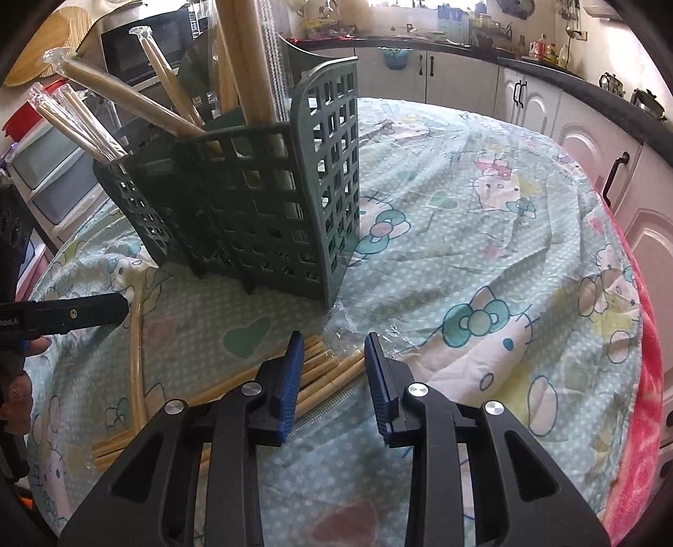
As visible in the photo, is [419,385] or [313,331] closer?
[419,385]

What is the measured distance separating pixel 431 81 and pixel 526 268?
1469 millimetres

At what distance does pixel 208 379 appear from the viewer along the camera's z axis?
12.5 cm

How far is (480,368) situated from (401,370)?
5.2 cm

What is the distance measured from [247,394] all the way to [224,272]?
0.113m

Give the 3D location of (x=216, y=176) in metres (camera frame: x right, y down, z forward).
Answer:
(-0.049, -0.042, 0.094)

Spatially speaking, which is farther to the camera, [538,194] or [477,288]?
[538,194]

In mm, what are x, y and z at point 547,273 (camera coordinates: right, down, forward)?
(153, -3, 139)

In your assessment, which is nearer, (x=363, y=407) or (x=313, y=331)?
(x=363, y=407)

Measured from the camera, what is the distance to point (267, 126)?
7.0 centimetres

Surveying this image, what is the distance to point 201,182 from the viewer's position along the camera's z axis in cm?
9.9

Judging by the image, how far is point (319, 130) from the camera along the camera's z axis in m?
0.083

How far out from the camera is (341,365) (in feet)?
0.412

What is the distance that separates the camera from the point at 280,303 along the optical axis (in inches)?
6.10

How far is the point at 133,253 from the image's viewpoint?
0.206m

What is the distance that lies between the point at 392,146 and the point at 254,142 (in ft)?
0.794

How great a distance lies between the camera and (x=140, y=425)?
10.0 cm
